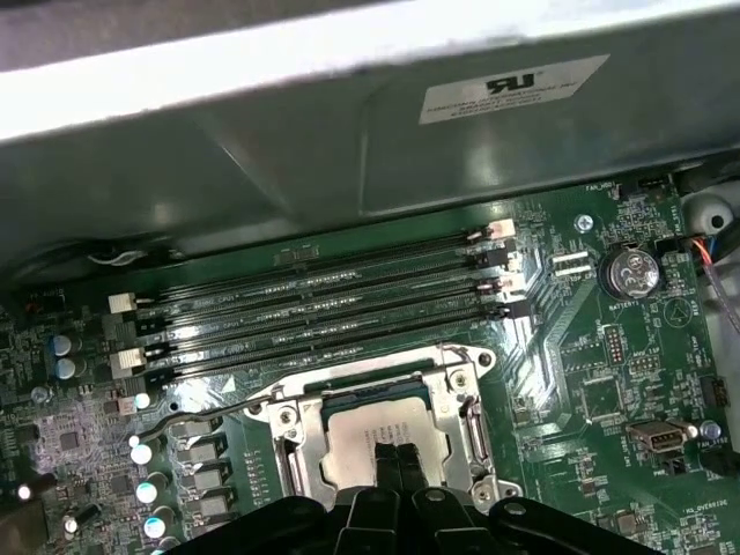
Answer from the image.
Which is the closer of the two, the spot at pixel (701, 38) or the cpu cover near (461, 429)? The spot at pixel (701, 38)
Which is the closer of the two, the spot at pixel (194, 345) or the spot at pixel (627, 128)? The spot at pixel (627, 128)
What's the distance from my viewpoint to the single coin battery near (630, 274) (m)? 0.184 m
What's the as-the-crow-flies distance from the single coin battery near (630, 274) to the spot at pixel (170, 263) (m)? 0.186 m
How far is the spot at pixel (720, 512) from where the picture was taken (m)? 0.189 m
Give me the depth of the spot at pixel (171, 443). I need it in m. 0.181 m
